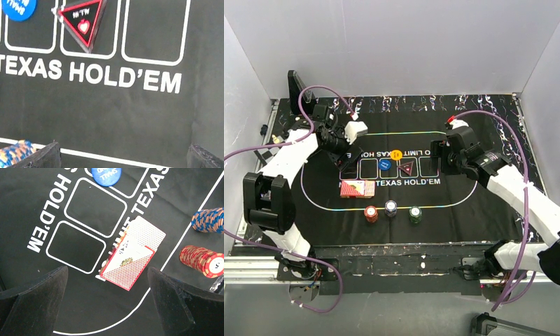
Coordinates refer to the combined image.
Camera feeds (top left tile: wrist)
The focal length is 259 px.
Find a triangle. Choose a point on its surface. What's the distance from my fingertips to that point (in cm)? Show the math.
Where the fingertips would meet: pixel (122, 149), depth ≈ 14.9 cm
Triangle: pixel (83, 18), depth ≈ 30.5 cm
Forward = object depth - fingertip depth = 30.5 - 14.9 = 15.6 cm
Right of the fingertips ≈ -4.9 cm
Down from the fingertips ≈ -13.6 cm
Straight-line distance = √(forward² + right² + down²) = √(15.6² + (-4.9)² + (-13.6)²) = 21.3 cm
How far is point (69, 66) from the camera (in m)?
0.323
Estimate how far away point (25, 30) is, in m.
0.329
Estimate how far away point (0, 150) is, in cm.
30.1
